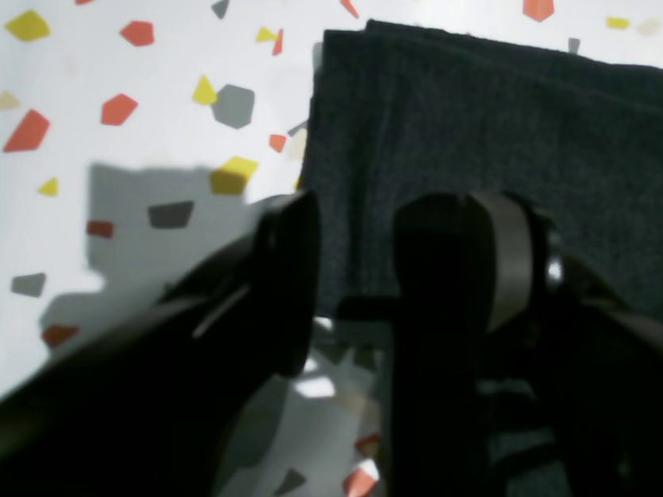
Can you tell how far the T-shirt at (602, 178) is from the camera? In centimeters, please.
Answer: 13.2 centimeters.
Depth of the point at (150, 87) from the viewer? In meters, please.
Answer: 0.145 meters.
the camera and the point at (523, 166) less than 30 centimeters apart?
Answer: Yes.
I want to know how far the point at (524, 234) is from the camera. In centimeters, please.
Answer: 7.8 centimeters.
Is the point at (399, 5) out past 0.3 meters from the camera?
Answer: No.
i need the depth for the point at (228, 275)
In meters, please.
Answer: 0.084 meters.
